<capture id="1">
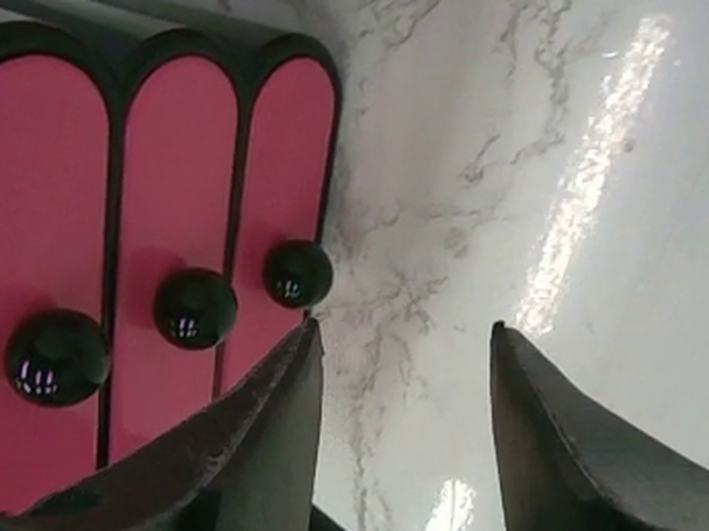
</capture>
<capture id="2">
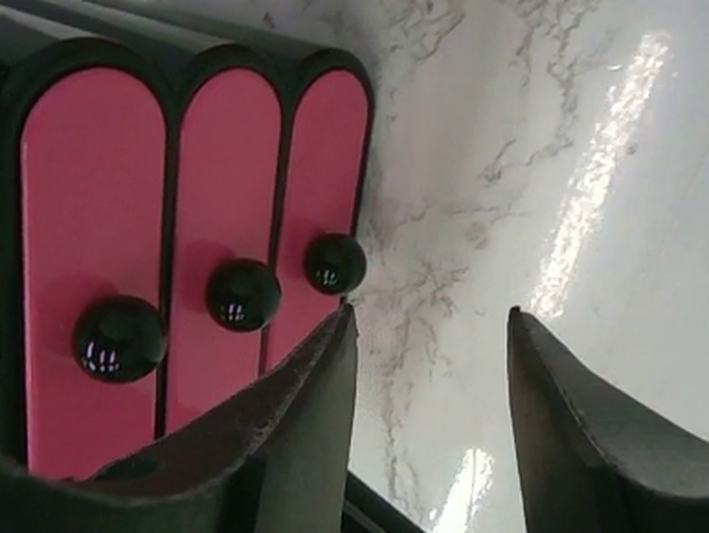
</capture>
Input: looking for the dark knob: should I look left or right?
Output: Left
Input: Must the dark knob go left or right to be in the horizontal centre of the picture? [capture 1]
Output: Right
